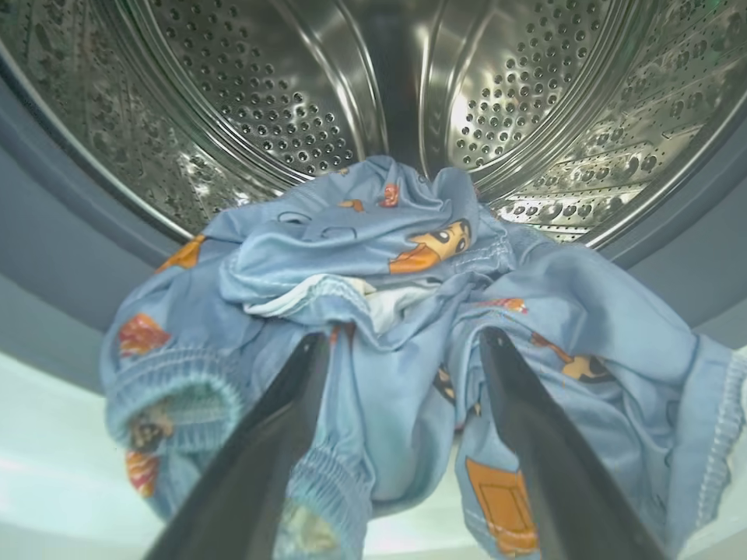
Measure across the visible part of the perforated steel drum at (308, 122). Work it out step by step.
Real size ≈ 28.7 cm
Edges: (45, 122), (734, 122)
Apparent size = 734 - 45 = 689 px
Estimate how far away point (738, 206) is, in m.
0.15
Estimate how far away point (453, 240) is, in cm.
16.5
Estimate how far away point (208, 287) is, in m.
0.13
